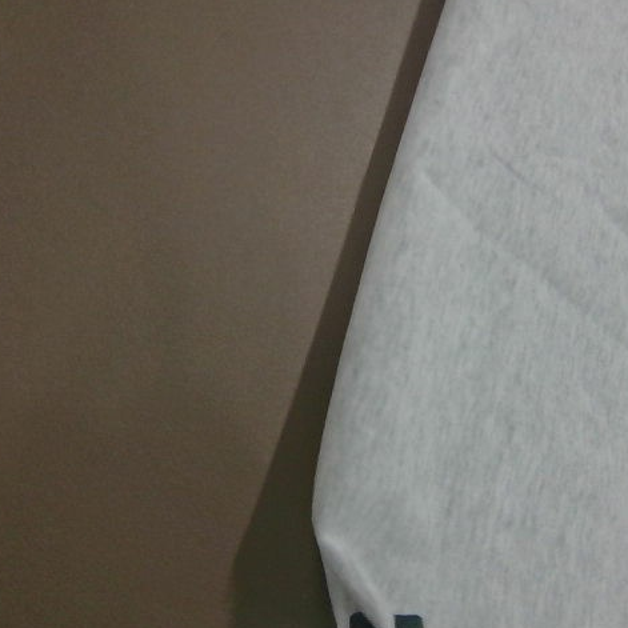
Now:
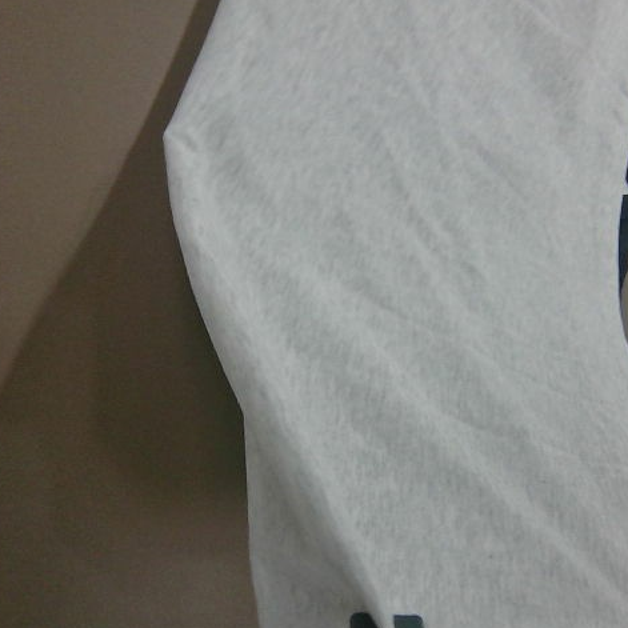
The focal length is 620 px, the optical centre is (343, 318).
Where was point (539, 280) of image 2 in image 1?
out of view
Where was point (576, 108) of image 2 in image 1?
out of view
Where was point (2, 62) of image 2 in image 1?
[233, 67]
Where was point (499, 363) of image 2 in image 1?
out of view
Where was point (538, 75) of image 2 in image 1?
out of view
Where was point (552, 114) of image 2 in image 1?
out of view
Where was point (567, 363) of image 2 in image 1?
out of view
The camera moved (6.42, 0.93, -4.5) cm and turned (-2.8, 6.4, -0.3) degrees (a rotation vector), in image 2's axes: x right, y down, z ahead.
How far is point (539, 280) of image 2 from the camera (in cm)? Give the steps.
Same point in image 1: out of view, so can't triangulate
Depth by eye ~ 33.1 cm
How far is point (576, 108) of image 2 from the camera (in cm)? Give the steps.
Same point in image 1: out of view, so can't triangulate
Depth by eye ~ 37.6 cm
